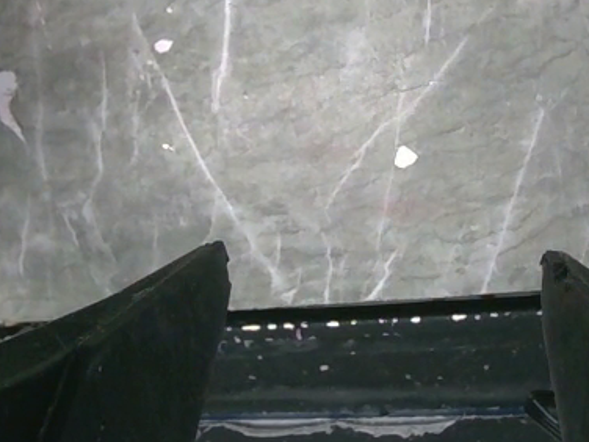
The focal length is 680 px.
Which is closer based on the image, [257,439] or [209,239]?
[209,239]

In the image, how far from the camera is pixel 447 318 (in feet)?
1.023

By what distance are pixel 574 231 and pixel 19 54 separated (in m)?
0.243

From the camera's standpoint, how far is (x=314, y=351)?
1.136ft

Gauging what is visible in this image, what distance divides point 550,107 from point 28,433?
216 mm

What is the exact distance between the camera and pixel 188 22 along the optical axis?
271 mm

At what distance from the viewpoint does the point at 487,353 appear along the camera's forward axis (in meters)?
0.315

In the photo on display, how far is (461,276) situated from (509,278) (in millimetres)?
21

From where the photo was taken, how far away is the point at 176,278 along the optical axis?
12.5 centimetres

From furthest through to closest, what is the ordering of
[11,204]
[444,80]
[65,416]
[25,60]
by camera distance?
[11,204]
[25,60]
[444,80]
[65,416]

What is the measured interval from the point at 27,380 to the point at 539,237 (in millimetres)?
234

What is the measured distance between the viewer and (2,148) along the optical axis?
13.10 inches

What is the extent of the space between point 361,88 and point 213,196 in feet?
0.290

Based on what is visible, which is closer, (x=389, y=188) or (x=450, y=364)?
(x=389, y=188)

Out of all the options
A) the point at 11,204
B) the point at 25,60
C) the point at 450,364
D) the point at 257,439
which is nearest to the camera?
the point at 25,60

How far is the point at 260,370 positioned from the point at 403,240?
11.6cm

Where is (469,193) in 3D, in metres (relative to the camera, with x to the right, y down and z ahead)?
(0.072, -0.011, 0.274)

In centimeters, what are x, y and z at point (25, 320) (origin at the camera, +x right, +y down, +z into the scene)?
(-14.1, 5.2, 39.4)

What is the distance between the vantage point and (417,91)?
25.7cm

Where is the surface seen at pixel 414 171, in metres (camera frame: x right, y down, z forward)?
(0.050, -0.020, 0.276)

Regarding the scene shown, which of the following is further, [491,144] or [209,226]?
[209,226]

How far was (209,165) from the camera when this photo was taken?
304mm

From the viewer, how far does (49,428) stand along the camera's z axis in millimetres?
84
